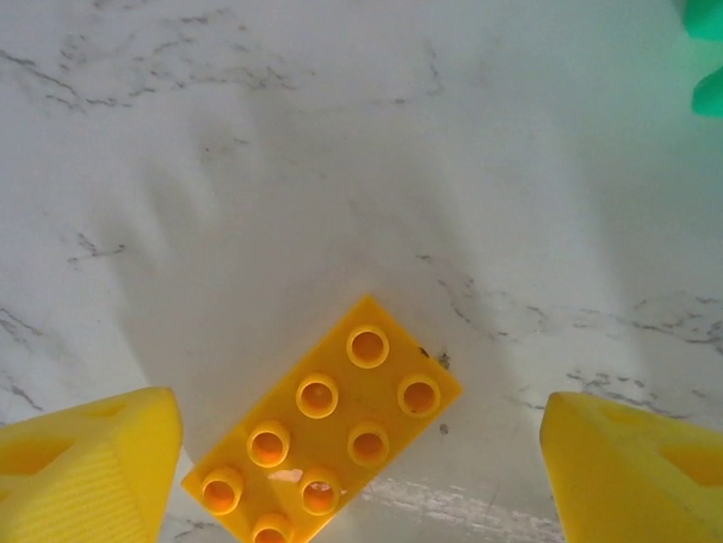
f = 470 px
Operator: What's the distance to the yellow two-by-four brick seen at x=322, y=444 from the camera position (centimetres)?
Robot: 10.9 cm or so.
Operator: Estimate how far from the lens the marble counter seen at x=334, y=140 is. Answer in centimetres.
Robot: It's roughly 11.3 cm from the lens.
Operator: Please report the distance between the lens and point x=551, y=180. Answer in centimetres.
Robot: The depth is 11.3 cm.
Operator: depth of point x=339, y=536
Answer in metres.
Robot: Its depth is about 0.120 m.
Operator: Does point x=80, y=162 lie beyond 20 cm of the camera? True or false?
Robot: false
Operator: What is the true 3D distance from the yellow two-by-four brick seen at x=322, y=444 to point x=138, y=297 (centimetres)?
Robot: It comes to 5.8 cm.
